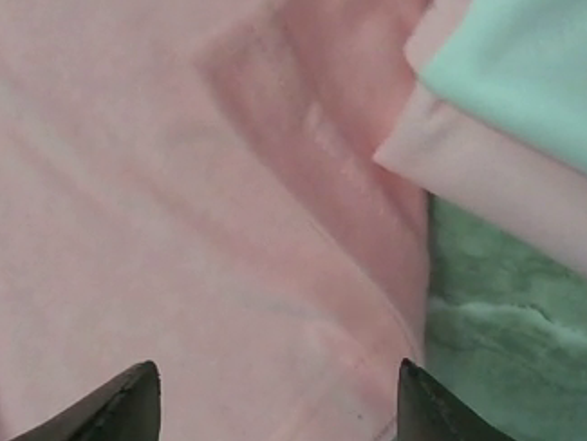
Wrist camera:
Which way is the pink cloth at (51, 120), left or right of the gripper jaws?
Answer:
left
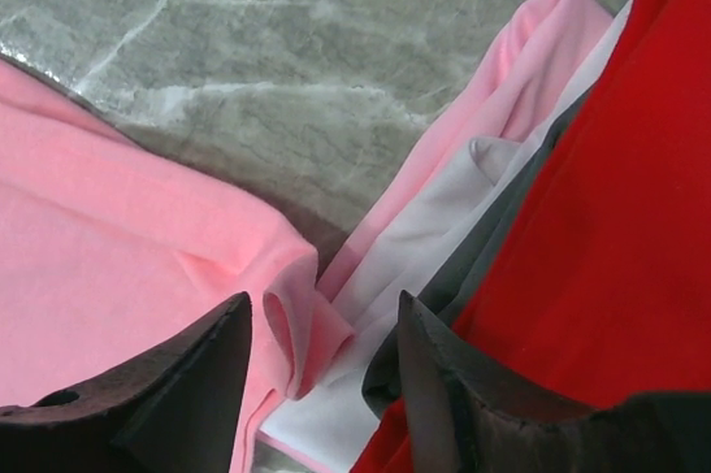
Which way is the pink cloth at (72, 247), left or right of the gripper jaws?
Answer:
left
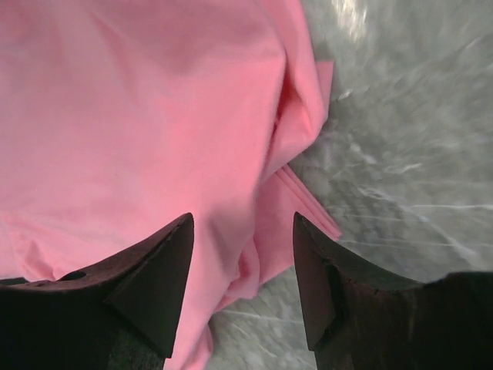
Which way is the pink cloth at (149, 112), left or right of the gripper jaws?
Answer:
left
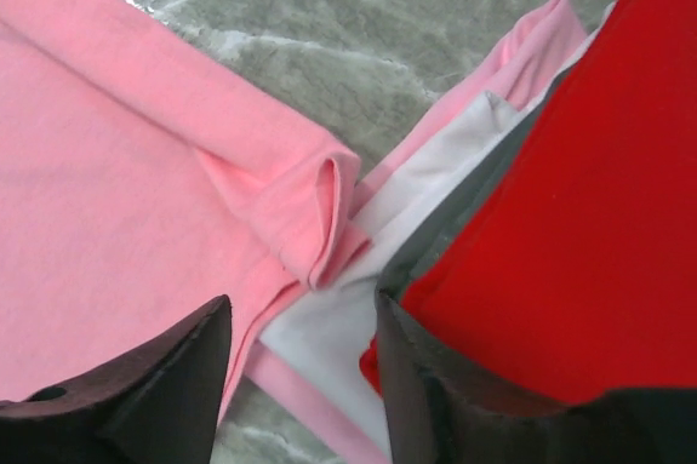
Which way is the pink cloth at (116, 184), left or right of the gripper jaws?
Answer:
left
